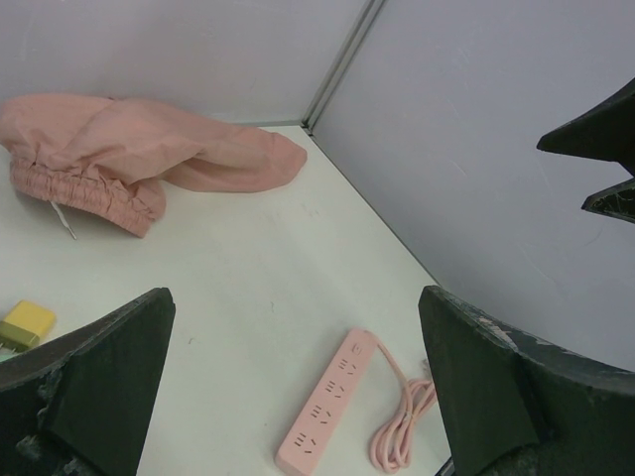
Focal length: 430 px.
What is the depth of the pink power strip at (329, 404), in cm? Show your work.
Real size ≈ 4.3 cm
Edge pixels: (311, 394), (342, 412)
Apparent size = √((342 - 311)² + (412 - 394)²) = 36 px
Depth = focal length × real size / apparent size = 430 × 4.3 / 36 = 51.4 cm
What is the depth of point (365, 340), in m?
0.623
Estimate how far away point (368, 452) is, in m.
0.542
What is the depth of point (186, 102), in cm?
79.5
